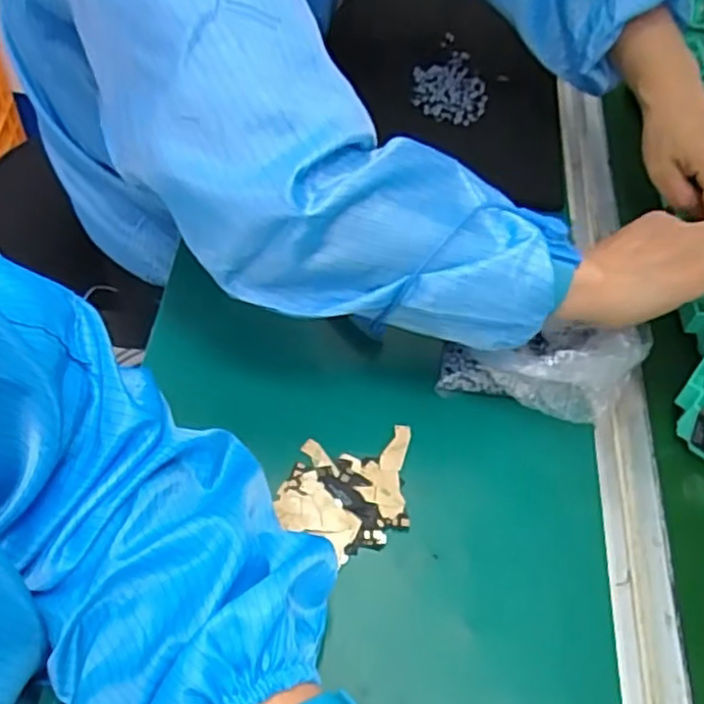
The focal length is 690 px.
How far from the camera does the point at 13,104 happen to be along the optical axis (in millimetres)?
1568

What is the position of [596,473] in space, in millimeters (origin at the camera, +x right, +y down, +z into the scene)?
(150, 77, 424)

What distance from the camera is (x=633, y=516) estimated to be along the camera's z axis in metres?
0.419

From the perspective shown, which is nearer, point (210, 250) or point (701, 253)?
point (210, 250)

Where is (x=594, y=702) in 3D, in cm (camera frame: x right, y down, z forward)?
(12.8, 18.6, 34.7)

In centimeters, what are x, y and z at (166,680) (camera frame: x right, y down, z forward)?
(-7.6, 13.4, 26.4)

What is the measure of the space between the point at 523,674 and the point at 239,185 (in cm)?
29.2

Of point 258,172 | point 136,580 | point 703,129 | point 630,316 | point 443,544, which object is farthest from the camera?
point 703,129

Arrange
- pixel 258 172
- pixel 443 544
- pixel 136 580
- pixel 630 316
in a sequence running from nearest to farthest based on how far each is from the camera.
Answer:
pixel 136 580 < pixel 258 172 < pixel 443 544 < pixel 630 316

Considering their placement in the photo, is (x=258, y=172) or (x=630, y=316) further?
(x=630, y=316)

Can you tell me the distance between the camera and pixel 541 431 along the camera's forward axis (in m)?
0.439

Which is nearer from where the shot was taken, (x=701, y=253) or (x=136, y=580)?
(x=136, y=580)

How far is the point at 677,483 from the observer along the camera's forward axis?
45.9cm

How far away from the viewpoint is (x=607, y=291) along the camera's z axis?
1.409ft

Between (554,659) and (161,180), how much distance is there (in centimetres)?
33.6

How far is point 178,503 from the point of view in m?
0.337

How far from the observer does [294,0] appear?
38.0 centimetres

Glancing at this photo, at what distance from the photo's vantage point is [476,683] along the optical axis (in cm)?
35.1

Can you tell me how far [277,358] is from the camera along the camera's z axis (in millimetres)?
480

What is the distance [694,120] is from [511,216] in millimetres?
229

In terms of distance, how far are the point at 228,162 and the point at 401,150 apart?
91 millimetres

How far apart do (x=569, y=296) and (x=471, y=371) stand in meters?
0.077

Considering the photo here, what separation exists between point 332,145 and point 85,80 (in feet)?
0.912
